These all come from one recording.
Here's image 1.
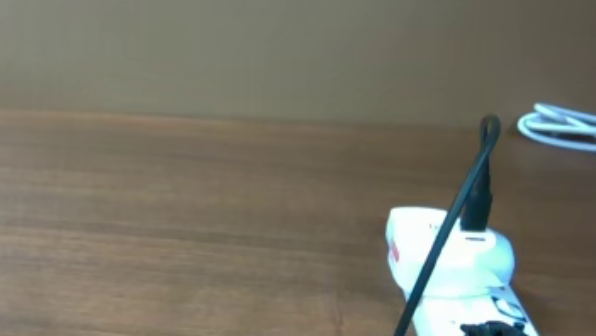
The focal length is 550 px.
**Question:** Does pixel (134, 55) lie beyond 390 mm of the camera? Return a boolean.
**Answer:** true

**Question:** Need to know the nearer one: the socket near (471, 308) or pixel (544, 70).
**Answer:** Pretty sure it's the socket near (471, 308).

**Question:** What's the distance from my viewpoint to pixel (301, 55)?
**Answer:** I'd estimate 605 mm.

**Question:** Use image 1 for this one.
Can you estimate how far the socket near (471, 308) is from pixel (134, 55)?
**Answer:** 424 mm or so.

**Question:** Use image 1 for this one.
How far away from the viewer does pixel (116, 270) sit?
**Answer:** It's roughly 377 mm from the lens.

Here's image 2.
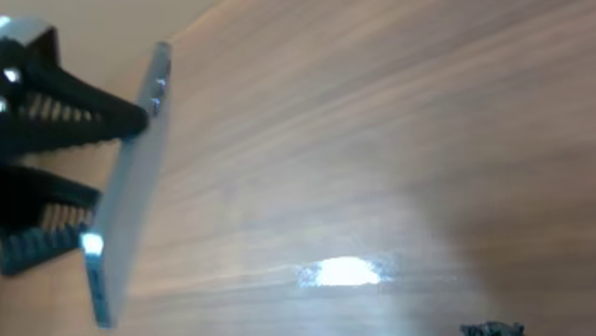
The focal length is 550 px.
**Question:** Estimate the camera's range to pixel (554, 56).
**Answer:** I'd estimate 343 mm.

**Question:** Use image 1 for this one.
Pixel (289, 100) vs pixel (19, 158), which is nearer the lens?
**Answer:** Pixel (19, 158) is closer.

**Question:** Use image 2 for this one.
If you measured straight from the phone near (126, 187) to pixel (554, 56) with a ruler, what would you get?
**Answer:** Approximately 257 mm.

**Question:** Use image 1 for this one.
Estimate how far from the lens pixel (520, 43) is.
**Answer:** Around 619 mm.

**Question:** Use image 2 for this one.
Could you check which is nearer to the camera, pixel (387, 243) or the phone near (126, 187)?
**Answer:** The phone near (126, 187) is closer.

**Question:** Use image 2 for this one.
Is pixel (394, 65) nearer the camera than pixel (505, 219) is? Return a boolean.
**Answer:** false

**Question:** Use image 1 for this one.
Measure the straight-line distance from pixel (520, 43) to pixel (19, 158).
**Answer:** They're about 530 mm apart.

